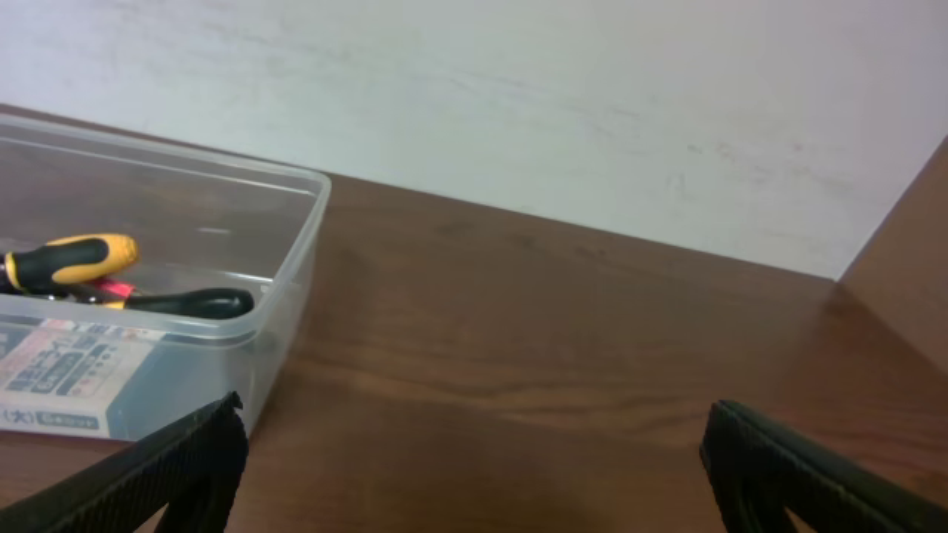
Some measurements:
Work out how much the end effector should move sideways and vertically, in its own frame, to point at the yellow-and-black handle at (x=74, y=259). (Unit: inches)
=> left: 10.0 in; down: 2.1 in
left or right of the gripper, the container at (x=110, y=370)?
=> left
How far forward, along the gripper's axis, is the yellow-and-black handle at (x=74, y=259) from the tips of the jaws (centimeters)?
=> approximately 20.4 cm
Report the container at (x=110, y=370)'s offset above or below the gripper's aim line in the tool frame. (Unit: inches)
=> down: 3.6 in
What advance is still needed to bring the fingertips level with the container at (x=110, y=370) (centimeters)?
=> approximately 14.0 cm
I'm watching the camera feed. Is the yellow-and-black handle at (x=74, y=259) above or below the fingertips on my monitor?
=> above
